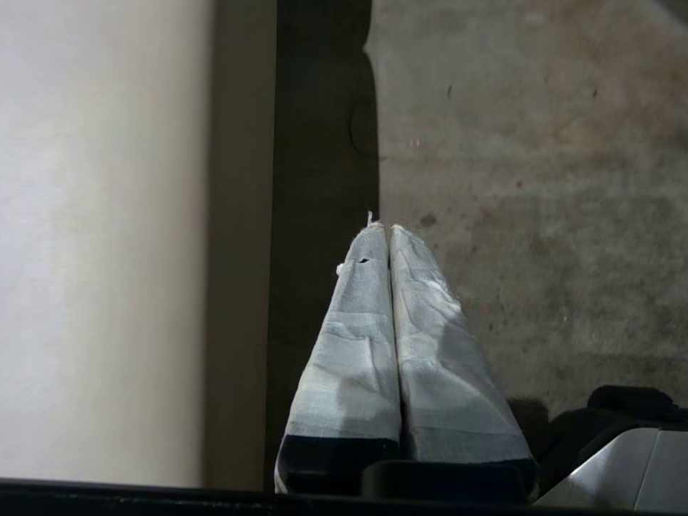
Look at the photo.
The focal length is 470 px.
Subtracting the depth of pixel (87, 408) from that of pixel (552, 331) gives 17 inches.
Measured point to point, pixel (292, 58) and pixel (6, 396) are 24 inches apart.
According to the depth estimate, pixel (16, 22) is 9 inches from the camera.
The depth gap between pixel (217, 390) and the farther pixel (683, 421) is 6 inches.
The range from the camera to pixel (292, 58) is 27 inches.
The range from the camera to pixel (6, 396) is 8 inches.
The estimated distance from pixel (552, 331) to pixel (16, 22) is 25 inches.
